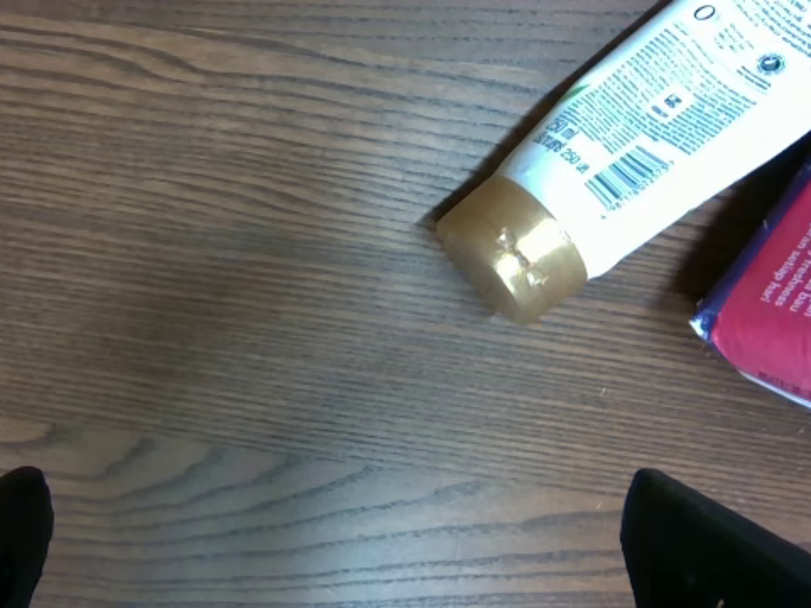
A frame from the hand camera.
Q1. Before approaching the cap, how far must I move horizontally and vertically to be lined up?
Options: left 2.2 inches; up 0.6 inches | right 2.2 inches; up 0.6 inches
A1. right 2.2 inches; up 0.6 inches

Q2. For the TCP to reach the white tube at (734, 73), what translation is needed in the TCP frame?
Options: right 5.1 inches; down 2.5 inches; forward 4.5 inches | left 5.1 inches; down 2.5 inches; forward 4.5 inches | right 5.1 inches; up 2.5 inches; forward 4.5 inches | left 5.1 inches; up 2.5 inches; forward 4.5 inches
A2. right 5.1 inches; up 2.5 inches; forward 4.5 inches

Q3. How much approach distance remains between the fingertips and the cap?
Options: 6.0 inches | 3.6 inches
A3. 3.6 inches

